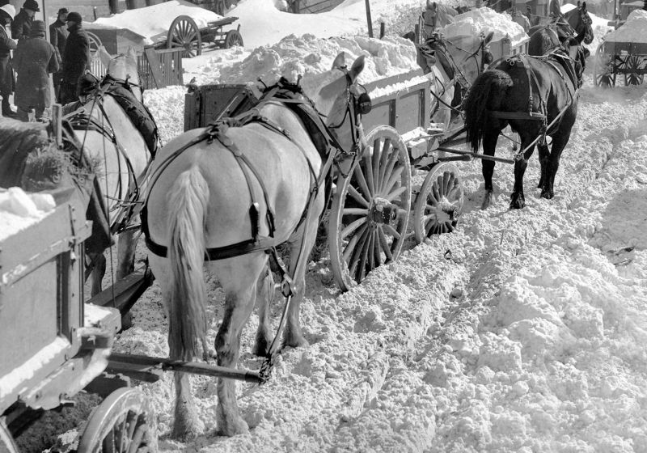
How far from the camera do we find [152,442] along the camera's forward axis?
3588 mm

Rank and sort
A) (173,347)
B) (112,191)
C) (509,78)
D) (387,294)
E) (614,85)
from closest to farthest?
(173,347) < (112,191) < (387,294) < (509,78) < (614,85)

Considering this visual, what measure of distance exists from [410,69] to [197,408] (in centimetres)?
451

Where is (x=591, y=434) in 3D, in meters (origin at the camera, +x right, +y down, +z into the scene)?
(1.47, 1.14, 4.33)

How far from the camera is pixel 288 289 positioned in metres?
4.85

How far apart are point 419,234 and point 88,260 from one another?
341cm

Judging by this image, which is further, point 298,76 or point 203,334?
point 298,76

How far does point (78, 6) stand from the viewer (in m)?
27.1

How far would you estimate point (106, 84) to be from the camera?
6.05 meters

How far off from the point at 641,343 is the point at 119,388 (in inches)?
142

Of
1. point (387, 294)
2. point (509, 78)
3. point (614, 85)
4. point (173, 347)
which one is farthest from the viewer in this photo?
point (614, 85)

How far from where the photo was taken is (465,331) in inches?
227

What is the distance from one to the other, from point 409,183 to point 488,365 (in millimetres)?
2469

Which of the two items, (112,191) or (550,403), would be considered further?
(112,191)

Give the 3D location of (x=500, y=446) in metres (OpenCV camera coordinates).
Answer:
(0.96, 1.20, 4.30)

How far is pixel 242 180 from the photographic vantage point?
14.0ft

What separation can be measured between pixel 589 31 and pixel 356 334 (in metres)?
10.3

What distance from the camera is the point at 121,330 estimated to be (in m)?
5.90

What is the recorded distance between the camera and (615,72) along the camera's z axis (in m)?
18.5

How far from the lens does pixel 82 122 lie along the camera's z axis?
5410 mm

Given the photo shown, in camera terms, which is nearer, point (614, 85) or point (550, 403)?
point (550, 403)

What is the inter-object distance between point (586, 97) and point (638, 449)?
13989 millimetres

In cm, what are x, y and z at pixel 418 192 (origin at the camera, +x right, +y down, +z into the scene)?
(91, -32, 761)
